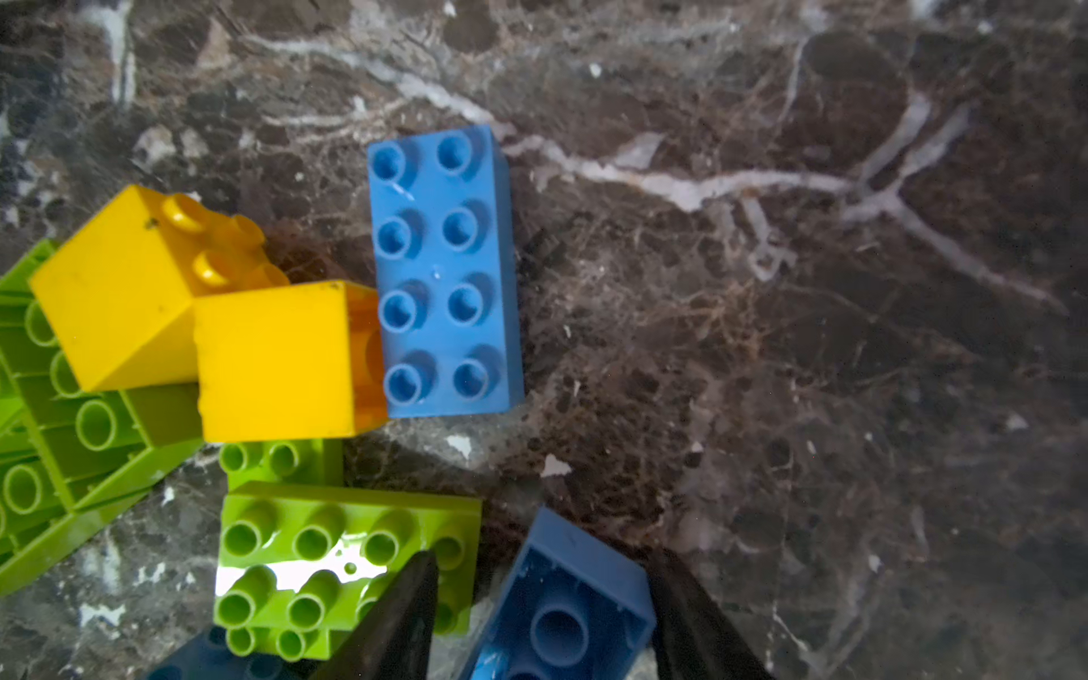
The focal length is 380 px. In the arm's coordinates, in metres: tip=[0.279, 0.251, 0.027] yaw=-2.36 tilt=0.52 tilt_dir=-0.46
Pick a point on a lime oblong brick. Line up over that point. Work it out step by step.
Lime oblong brick: at (347, 565)
Spot straight below the gripper: (535, 570)
Offset right in the picture: about -0.047 m
Offset up in the picture: about -0.001 m
Picture right, in the arm's axes = (cos(yaw), sin(yaw)) = (cos(-2.36), sin(-2.36)) = (-0.710, -0.704)
Picture up, in the arm's axes = (-sin(yaw), cos(yaw)) = (0.704, -0.710)
Move = offset right * picture right + offset up * picture up = -0.047 * (-0.710, -0.704) + (-0.001) * (0.704, -0.710) = (0.033, 0.034) m
Target = tip + move = (0.279, 0.251) + (0.033, 0.034) = (0.312, 0.285) m
Length of the move = sqrt(0.033^2 + 0.034^2) = 0.047 m
Lined up to begin with (within 0.02 m)? 0.047 >= 0.02, so no
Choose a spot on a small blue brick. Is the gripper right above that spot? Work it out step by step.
Small blue brick: at (562, 612)
Spot straight below the gripper: (535, 570)
Offset right in the picture: about 0.008 m
Offset up in the picture: about -0.006 m
Picture right, in the arm's axes = (cos(yaw), sin(yaw)) = (cos(-2.36), sin(-2.36)) = (-0.710, -0.704)
Picture up, in the arm's axes = (-sin(yaw), cos(yaw)) = (0.704, -0.710)
Move = offset right * picture right + offset up * picture up = 0.008 * (-0.710, -0.704) + (-0.006) * (0.704, -0.710) = (-0.010, -0.001) m
Target = tip + move = (0.279, 0.251) + (-0.010, -0.001) = (0.269, 0.250) m
Length of the move = sqrt((-0.010)^2 + (-0.001)^2) = 0.010 m
Lined up (within 0.02 m)? 0.010 < 0.02, so yes
